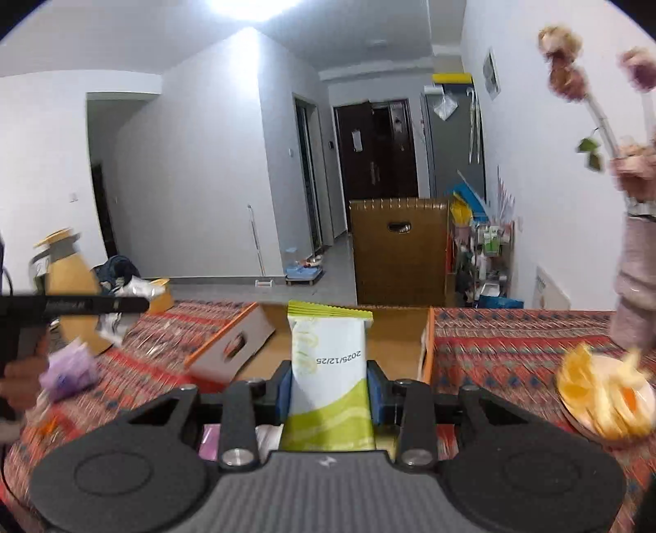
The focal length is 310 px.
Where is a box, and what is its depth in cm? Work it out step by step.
Location: (399, 235)
Edges: (354, 252), (446, 252)
Size in pixels = 446 - 354 = 92 px
Real size ≈ 37.3 cm
Distance from the camera = focal length · real size / size in pixels = 310 · 37.3 / 92 = 125.7 cm
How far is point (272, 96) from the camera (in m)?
2.623
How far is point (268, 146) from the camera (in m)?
2.673
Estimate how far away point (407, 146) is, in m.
4.139
